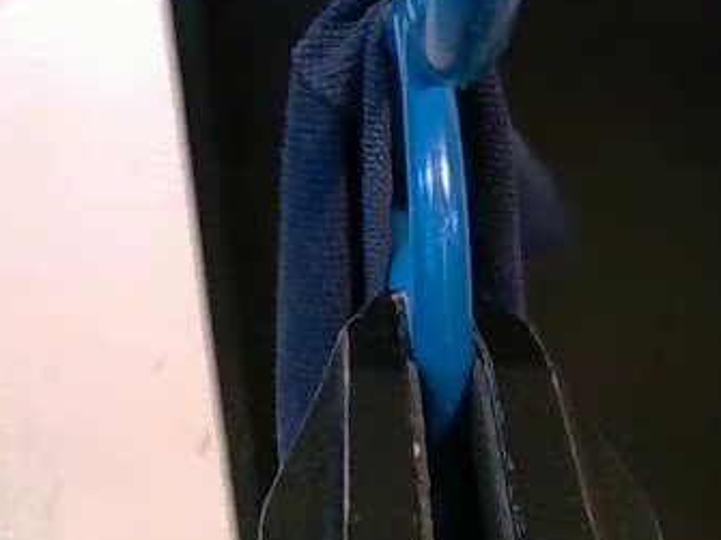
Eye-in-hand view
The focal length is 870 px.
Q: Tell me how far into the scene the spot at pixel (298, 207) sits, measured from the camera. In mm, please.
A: Roughly 120 millimeters
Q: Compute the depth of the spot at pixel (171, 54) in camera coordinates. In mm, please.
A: Roughly 872 millimeters
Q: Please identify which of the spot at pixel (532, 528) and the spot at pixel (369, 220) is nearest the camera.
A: The spot at pixel (532, 528)
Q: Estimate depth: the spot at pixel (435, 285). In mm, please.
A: Roughly 86 millimeters
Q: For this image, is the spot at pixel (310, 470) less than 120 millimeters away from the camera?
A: Yes
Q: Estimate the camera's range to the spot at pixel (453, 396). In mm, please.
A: Roughly 84 millimeters
